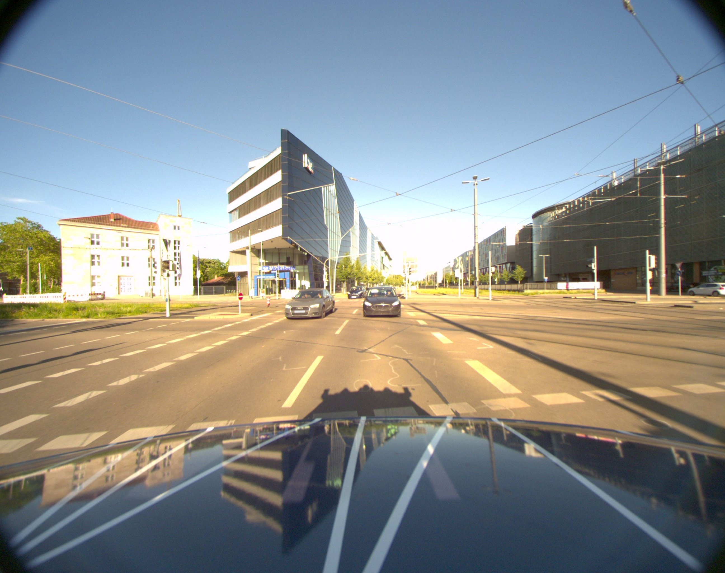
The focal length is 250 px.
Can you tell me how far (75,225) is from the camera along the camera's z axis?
4133 centimetres

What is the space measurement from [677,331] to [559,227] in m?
84.8

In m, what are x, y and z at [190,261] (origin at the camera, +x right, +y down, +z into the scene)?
(-34.64, -5.53, 50.82)

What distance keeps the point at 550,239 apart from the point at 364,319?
292ft

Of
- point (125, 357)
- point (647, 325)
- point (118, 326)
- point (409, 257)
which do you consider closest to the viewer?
point (125, 357)

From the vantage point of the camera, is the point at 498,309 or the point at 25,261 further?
the point at 25,261

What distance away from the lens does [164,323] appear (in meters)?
12.4

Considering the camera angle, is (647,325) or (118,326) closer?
(647,325)

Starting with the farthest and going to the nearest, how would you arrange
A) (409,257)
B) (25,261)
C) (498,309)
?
(25,261), (409,257), (498,309)

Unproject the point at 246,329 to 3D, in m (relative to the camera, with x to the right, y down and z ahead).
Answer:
(-4.77, 1.62, 10.35)

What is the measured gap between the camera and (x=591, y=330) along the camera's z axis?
8558 mm

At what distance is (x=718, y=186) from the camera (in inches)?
1490

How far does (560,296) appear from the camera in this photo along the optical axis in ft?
90.4

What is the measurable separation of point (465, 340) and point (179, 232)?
58.8 meters

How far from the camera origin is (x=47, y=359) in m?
6.71

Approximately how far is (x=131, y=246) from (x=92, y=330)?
154ft

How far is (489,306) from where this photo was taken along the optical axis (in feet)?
57.7

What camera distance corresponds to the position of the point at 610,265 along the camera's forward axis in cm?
5478

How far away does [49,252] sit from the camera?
58.2 meters

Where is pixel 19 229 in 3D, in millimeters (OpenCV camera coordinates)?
(-70973, -12240, 52461)

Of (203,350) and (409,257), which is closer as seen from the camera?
(203,350)

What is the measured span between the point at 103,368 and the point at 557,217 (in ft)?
320

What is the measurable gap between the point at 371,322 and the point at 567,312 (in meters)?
10.9
